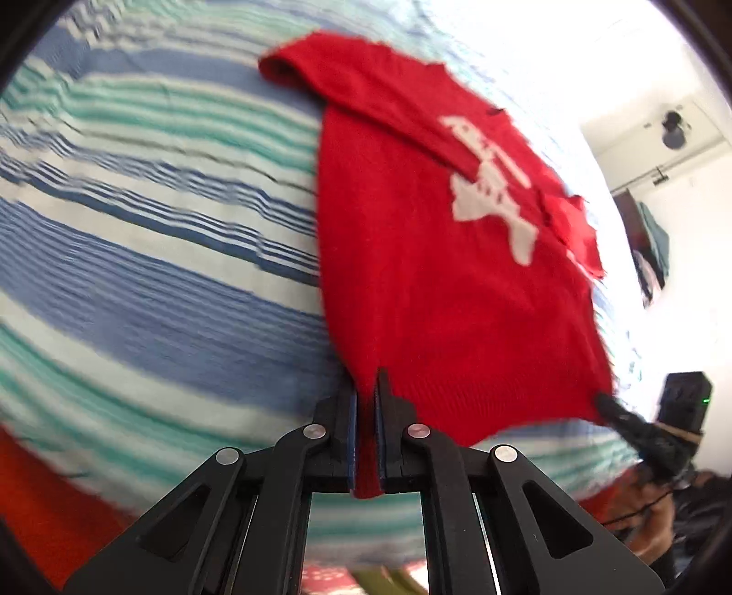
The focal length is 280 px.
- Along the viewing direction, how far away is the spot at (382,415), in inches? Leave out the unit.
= 3.4
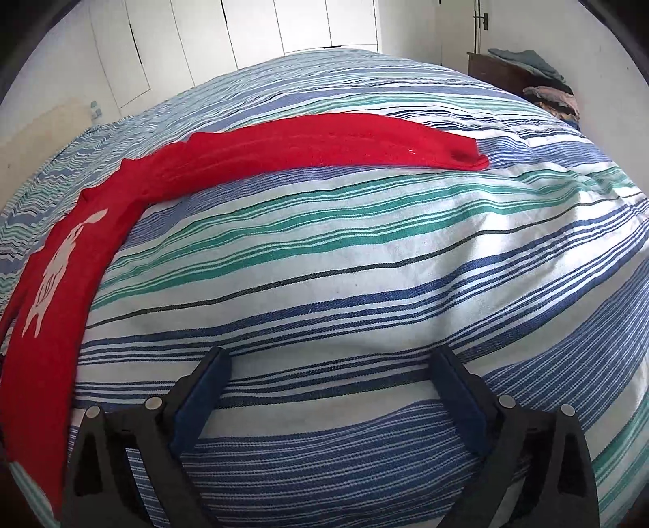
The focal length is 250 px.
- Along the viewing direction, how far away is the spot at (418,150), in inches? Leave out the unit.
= 6.7
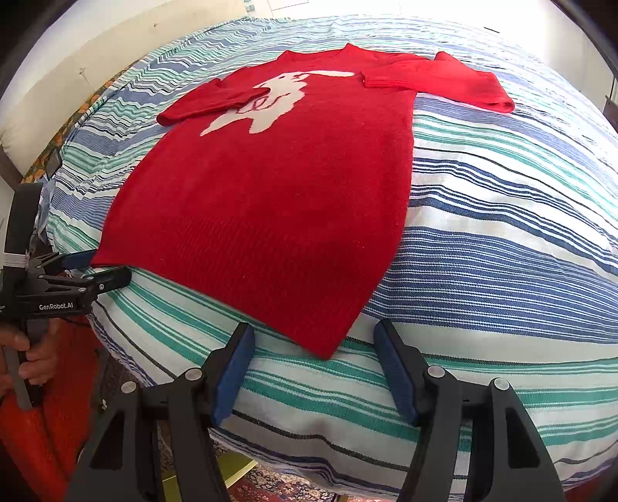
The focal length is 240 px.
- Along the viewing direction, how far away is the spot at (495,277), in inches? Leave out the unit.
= 3.8
